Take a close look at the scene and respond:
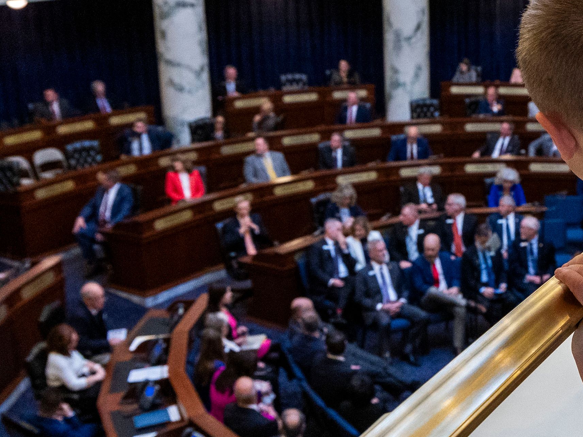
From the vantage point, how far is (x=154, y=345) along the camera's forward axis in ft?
26.7

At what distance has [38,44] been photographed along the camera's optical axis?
17.1 m

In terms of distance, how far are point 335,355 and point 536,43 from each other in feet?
21.3

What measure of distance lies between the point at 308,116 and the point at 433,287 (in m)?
6.32

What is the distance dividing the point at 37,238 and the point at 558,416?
34.2ft

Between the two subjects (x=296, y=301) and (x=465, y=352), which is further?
(x=296, y=301)

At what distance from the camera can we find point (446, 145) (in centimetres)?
1354

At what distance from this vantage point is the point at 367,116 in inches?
567

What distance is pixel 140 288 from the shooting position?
10.9 metres

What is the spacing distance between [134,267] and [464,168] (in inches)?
145

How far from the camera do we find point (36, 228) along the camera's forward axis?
38.5ft

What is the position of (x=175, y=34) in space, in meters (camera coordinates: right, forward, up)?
(-1.54, 14.79, 2.47)

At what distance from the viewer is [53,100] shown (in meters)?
14.9

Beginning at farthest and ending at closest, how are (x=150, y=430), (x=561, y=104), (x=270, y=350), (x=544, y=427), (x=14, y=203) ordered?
(x=14, y=203) > (x=270, y=350) > (x=150, y=430) > (x=544, y=427) > (x=561, y=104)

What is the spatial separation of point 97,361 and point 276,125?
6996mm

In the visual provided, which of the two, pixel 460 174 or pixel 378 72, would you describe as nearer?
pixel 460 174

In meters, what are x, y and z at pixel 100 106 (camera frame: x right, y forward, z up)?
(-2.56, 14.94, 1.50)

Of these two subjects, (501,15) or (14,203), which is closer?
(14,203)

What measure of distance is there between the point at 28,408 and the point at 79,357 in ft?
3.30

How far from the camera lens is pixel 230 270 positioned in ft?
35.7

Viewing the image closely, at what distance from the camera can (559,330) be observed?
1.10 meters

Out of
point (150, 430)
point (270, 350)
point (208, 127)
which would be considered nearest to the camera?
point (150, 430)

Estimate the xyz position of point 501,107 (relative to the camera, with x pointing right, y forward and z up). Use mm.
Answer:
(2761, 14232, 1452)
